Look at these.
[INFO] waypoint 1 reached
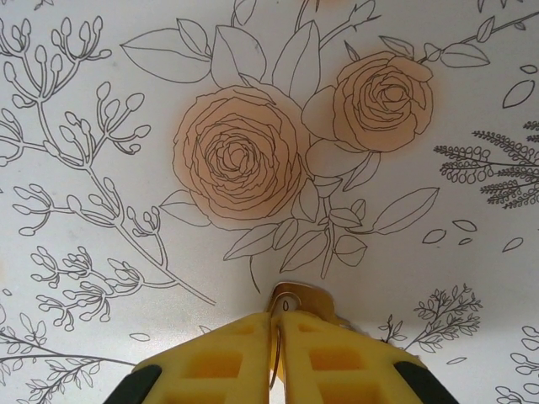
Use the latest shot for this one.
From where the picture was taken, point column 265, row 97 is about 90 mm away.
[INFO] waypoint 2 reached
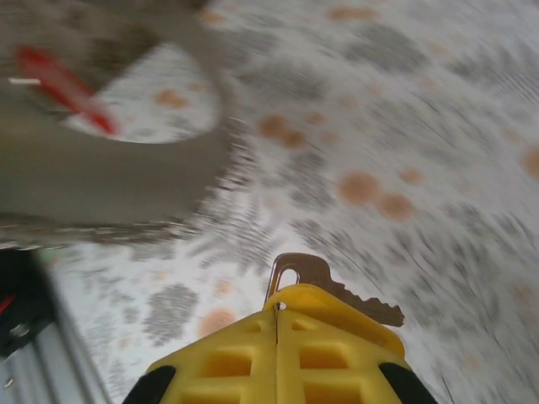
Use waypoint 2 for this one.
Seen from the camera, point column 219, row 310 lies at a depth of 314 mm.
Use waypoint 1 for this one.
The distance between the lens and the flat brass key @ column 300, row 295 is 99 mm.
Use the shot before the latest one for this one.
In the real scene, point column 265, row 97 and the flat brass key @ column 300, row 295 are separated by 58 mm, point to point.
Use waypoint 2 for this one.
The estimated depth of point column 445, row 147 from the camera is 334 mm.
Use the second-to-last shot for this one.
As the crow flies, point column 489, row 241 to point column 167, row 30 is 106 mm.
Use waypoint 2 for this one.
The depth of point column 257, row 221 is 354 mm.
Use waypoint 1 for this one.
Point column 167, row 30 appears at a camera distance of 89 mm.
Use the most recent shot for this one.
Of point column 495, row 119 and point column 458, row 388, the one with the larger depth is point column 495, row 119.
